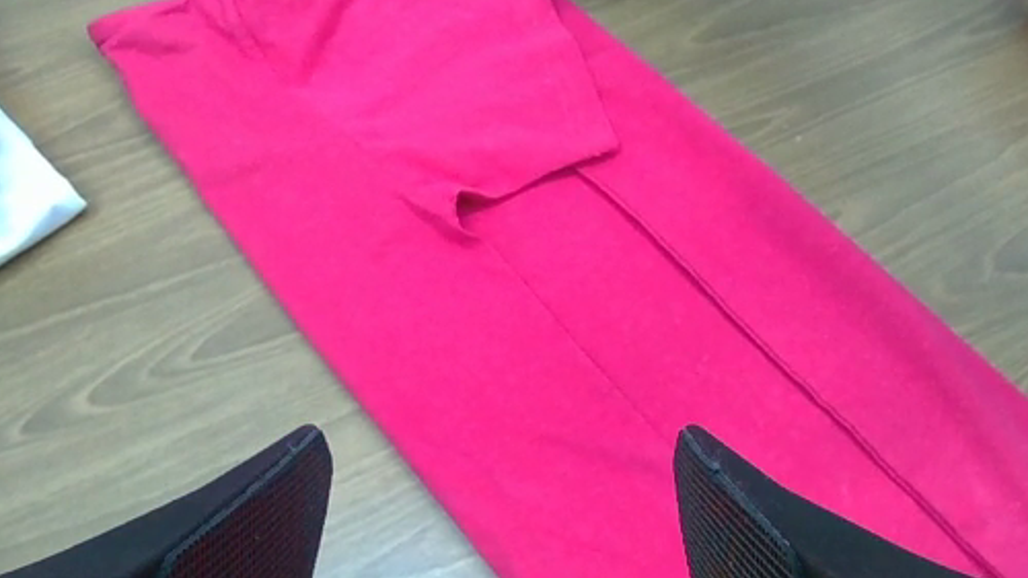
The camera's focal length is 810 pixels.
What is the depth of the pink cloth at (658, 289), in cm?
44.4
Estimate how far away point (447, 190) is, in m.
0.445
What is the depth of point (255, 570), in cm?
11.2
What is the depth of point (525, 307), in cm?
42.8
